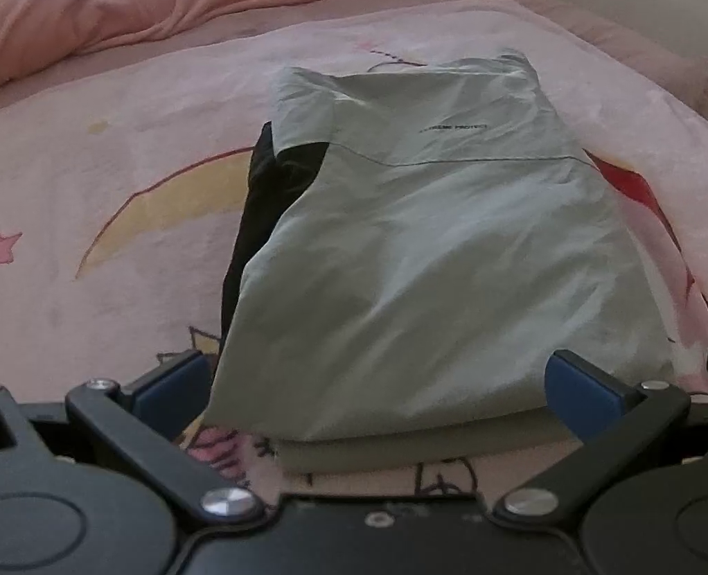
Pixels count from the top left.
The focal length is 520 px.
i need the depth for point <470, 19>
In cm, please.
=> Roughly 72.1 centimetres from the viewpoint.
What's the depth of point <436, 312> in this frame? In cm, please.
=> 28.4 centimetres or so.
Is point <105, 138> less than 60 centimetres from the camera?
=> Yes.
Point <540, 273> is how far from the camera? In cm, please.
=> The camera is 29.7 centimetres from point <540, 273>.
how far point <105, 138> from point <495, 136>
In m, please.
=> The distance is about 0.371 metres.
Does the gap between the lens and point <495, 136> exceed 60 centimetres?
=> No.
